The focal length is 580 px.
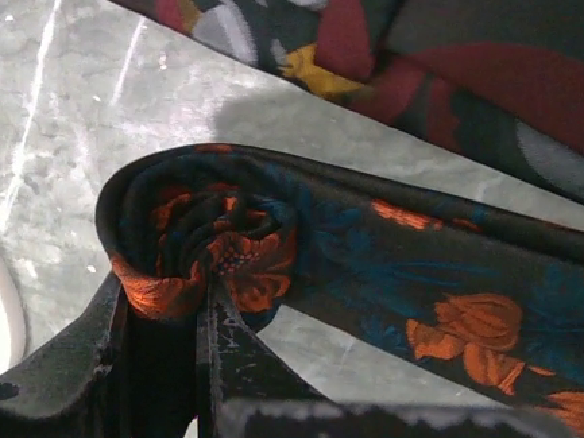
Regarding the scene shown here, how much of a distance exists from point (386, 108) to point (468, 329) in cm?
6.0

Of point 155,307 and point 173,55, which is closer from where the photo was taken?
point 155,307

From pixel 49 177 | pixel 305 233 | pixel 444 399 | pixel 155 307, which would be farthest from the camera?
pixel 49 177

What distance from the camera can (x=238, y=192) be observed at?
156 millimetres

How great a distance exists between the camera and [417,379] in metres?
0.181

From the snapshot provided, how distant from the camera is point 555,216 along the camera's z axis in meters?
0.147

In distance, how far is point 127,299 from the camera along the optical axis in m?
0.114

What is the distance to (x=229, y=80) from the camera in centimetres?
16.0

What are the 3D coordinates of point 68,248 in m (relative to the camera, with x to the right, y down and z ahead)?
(-0.086, 0.011, 0.213)

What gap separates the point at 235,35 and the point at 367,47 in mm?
37

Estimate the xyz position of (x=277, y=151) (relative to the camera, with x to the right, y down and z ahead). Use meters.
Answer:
(-0.005, -0.019, 0.164)

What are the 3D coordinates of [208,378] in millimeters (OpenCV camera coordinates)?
(-12, 23, 83)

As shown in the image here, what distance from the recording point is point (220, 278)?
136 millimetres

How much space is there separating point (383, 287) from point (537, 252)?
0.122 feet

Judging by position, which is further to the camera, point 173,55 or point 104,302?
point 173,55

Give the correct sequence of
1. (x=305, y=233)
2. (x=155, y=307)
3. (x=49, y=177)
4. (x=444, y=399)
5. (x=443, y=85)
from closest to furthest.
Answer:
(x=155, y=307), (x=443, y=85), (x=305, y=233), (x=444, y=399), (x=49, y=177)

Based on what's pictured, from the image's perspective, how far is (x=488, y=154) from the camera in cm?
13.9

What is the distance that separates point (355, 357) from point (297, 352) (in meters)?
0.019

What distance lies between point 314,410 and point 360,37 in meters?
0.106

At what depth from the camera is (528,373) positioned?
0.517 ft

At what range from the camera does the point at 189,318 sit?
0.108m

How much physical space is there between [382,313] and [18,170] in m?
0.140

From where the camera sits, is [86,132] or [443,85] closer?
[443,85]
